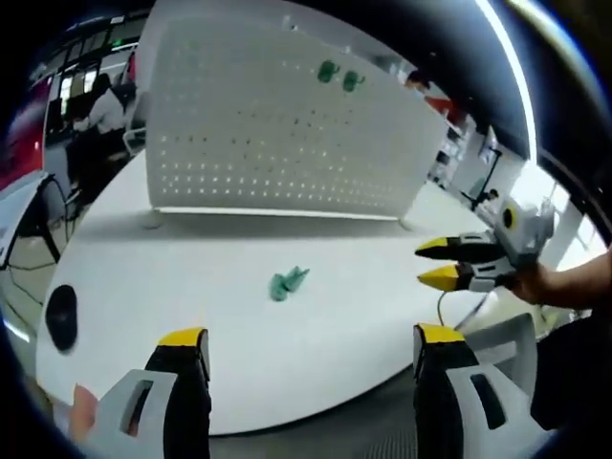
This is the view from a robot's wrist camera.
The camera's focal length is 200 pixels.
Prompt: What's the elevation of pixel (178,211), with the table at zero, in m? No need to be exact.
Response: 0.00 m.

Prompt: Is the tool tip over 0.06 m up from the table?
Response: Yes.

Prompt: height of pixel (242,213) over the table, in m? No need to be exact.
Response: 0.00 m.

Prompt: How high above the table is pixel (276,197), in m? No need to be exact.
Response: 0.04 m.

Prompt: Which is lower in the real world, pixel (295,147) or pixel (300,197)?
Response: Pixel (300,197).

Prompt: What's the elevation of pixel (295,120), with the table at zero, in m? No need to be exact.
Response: 0.21 m.

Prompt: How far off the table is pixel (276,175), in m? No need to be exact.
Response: 0.09 m.

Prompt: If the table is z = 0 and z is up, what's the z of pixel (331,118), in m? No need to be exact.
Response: 0.23 m.

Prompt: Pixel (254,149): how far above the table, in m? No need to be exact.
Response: 0.14 m.

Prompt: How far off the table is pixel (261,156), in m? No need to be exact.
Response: 0.13 m.

